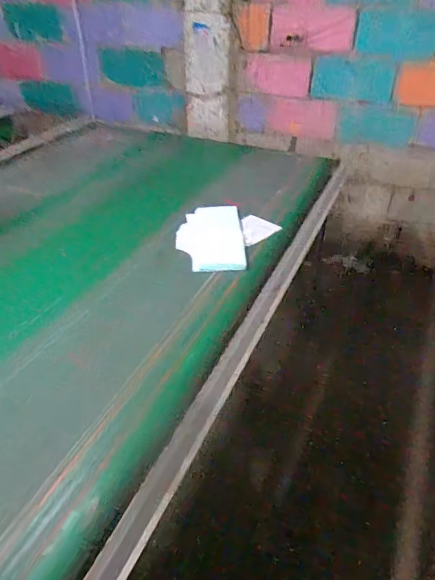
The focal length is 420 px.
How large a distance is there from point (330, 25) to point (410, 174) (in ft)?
3.163

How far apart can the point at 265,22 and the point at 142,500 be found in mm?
2460

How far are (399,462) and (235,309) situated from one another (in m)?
0.461

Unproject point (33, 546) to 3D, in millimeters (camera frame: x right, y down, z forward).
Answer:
(-260, 363, 592)

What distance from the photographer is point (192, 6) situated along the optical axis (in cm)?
226.6

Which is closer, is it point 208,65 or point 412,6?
point 412,6

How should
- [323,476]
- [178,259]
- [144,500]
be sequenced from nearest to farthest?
[144,500], [323,476], [178,259]

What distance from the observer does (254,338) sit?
90.6cm

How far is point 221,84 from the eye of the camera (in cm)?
254.1

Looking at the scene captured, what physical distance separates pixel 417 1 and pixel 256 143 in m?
1.099

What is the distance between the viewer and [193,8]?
2276mm

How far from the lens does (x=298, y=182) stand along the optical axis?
1.498 metres

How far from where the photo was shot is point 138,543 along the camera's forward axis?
1.930 feet

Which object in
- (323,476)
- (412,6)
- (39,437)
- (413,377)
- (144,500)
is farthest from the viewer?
(412,6)

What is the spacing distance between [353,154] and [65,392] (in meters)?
2.306

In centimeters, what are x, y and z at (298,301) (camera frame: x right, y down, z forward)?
(20.1, 2.8, 103.7)

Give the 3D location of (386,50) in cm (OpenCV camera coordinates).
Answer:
(90.3, -128.4, 224.1)

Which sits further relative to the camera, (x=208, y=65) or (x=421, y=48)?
(x=208, y=65)

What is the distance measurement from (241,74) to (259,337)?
2091 mm

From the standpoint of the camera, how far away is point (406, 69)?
2.238 m

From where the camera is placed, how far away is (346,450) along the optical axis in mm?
758

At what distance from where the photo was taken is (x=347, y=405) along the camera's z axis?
828 millimetres
